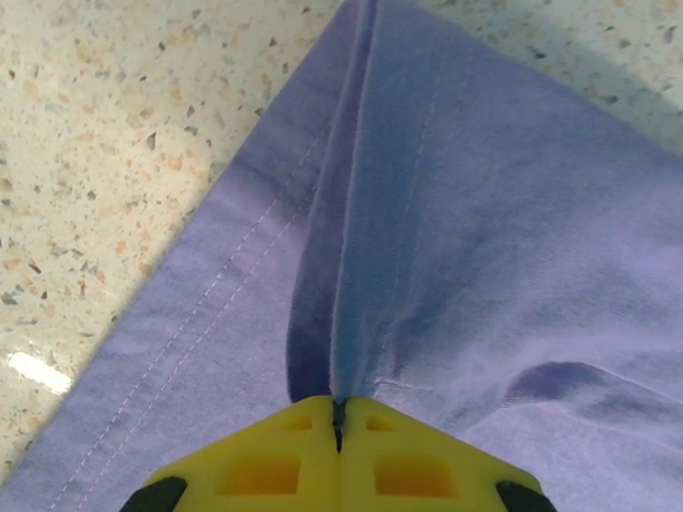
Tell me the distance from the viewpoint to the purple cloth at [498, 259]. (in m) 0.134
Depth reading at the surface at [412, 330]? (in m) 0.137
How far is the surface at [96, 254] from where the picture was taken? (in m) 0.129
Which is further into the scene, the surface at [164, 23] or the surface at [491, 477]? surface at [164, 23]
